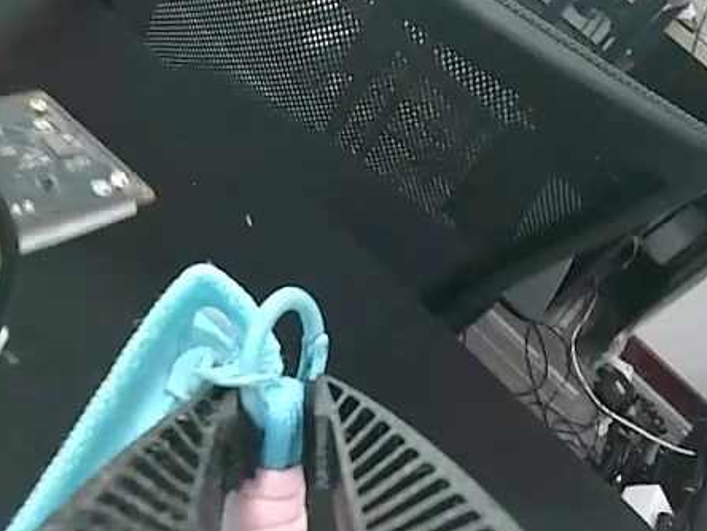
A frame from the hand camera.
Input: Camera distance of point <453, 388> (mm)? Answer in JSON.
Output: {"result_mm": 485}
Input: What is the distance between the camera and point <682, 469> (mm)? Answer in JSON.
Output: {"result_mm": 1434}
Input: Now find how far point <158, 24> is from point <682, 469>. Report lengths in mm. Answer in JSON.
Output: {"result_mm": 1322}
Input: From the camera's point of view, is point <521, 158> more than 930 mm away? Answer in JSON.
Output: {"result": false}
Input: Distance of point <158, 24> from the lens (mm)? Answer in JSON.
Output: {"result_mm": 555}
